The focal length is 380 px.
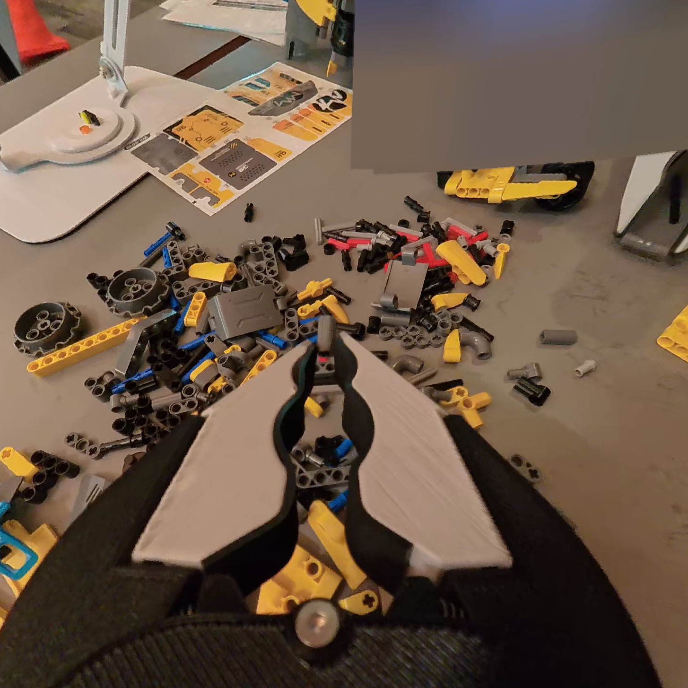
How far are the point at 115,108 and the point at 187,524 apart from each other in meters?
0.43

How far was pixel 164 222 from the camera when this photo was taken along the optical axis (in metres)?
0.29

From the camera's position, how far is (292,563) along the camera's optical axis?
0.496 ft

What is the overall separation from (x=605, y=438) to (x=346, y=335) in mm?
144

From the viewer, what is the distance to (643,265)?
24.7 centimetres

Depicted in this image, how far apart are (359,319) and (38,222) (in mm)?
258

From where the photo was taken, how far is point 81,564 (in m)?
0.06

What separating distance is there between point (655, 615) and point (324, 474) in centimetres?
14.1

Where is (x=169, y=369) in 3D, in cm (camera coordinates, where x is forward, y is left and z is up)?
(21.0, 9.9, -1.6)

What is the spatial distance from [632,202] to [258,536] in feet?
0.90

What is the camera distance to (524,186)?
10.13 inches

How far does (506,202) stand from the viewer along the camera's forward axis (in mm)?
284

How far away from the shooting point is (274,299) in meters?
0.22

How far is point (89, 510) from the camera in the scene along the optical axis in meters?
0.07

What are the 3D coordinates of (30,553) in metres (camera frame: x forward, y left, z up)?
(0.147, 0.134, -0.090)

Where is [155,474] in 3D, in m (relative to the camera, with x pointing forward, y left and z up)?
(0.074, 0.039, -0.028)

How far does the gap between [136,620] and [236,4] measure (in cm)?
64.1

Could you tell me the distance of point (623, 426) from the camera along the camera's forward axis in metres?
0.19
